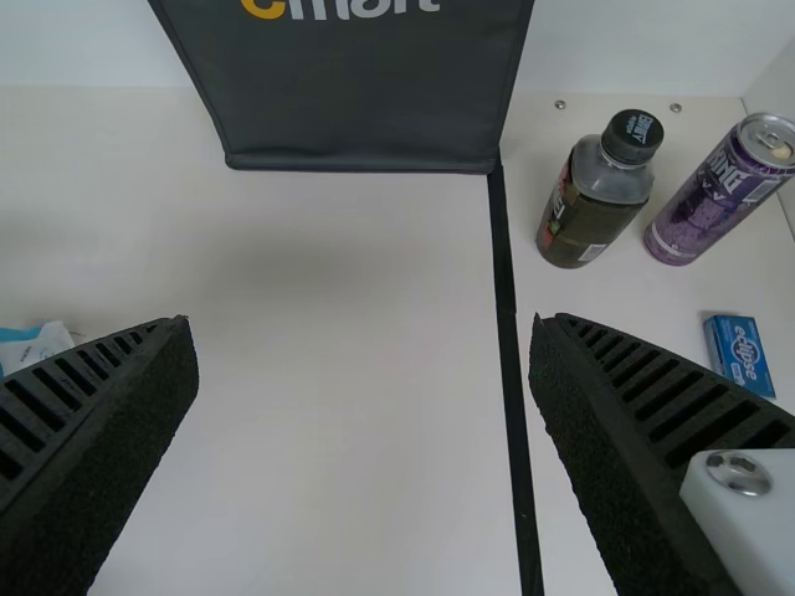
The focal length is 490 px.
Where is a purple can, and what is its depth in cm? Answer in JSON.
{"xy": [752, 162], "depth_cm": 36.6}
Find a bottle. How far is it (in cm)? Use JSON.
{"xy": [603, 186], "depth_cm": 38.3}
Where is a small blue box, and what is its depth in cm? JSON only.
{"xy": [733, 335], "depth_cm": 44.4}
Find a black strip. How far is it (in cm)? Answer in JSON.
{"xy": [528, 546], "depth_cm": 38.8}
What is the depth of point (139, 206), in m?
0.517
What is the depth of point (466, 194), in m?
0.529
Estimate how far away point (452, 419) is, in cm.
43.0
